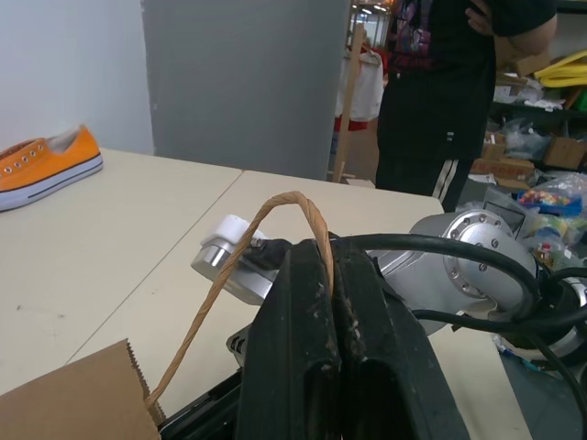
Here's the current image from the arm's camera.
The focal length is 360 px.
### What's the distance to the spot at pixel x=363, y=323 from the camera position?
6.2 centimeters.

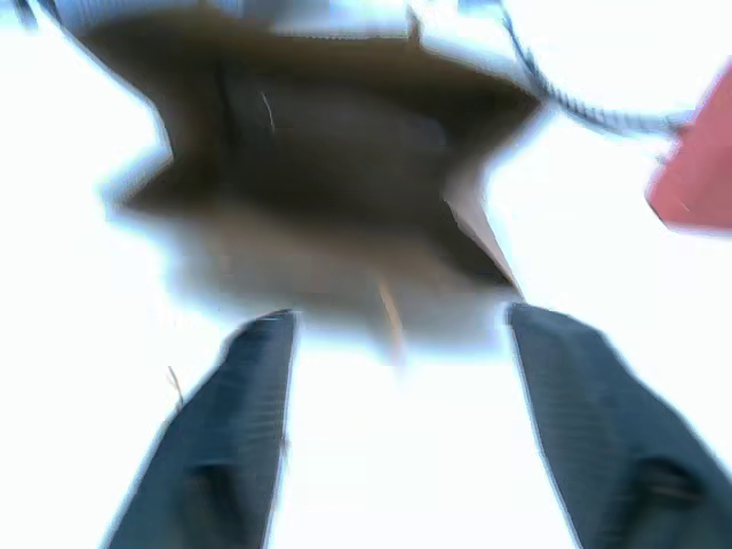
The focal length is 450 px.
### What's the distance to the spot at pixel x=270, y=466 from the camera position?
7.4 centimeters.

